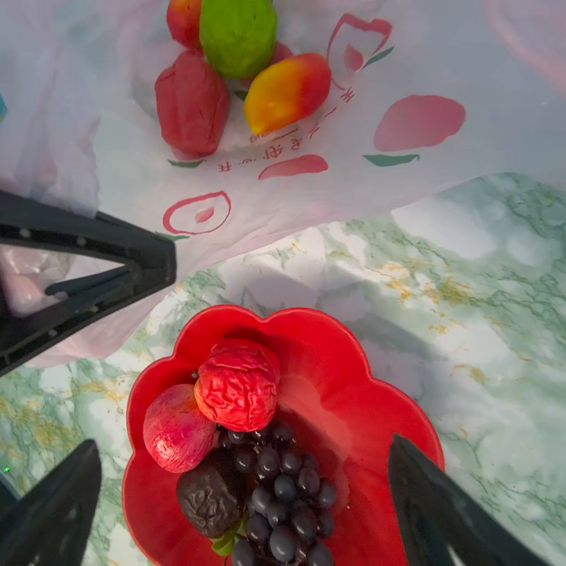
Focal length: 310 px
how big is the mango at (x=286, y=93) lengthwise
78 millimetres.
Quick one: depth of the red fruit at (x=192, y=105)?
299 millimetres.
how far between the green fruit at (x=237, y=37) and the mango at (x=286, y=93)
65 millimetres.
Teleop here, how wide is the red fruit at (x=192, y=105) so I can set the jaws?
73 millimetres.
